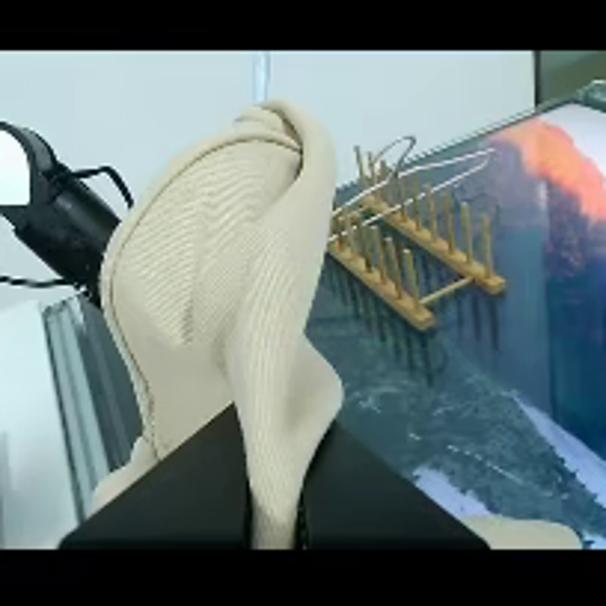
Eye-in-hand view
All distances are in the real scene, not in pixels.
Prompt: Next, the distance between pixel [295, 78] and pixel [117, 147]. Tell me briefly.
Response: Roughly 32.1 cm in a straight line.

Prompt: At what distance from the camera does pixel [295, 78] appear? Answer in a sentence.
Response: Its depth is about 115.7 cm.

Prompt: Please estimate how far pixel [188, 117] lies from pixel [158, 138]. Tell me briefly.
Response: Just about 5.7 cm.

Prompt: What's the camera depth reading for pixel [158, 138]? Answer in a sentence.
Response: It's roughly 107.8 cm from the lens.

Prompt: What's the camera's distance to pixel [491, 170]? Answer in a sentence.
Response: That's 114.4 cm.

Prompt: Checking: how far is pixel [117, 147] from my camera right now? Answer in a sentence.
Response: That's 106.3 cm.

